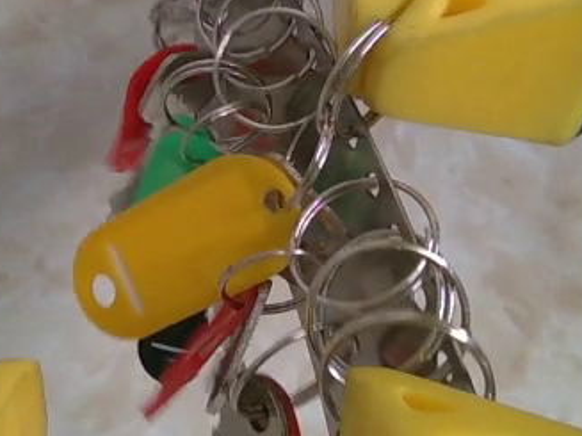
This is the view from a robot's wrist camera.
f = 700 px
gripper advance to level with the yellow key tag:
30 mm
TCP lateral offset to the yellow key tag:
7 mm to the left
